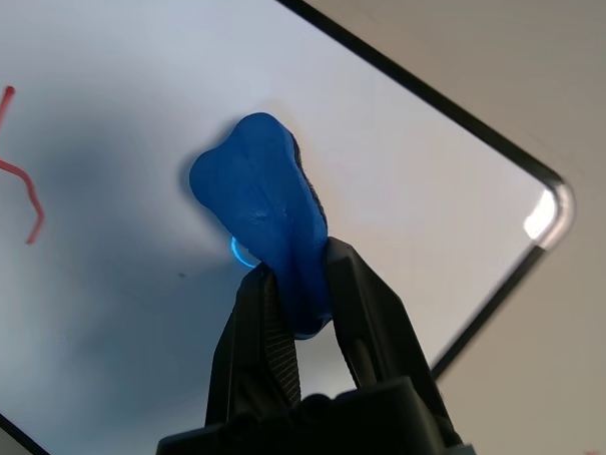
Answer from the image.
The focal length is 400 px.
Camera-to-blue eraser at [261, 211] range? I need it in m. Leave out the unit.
0.125
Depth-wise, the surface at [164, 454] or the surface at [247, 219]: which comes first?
surface at [164, 454]
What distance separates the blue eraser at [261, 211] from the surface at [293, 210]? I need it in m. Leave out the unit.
0.010
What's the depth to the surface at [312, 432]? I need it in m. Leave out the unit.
0.063
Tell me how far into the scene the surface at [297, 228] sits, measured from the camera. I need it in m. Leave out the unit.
0.123
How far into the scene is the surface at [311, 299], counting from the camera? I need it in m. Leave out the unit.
0.122
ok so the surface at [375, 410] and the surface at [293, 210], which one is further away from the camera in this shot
surface at [293, 210]
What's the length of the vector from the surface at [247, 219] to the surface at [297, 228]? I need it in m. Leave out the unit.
0.017
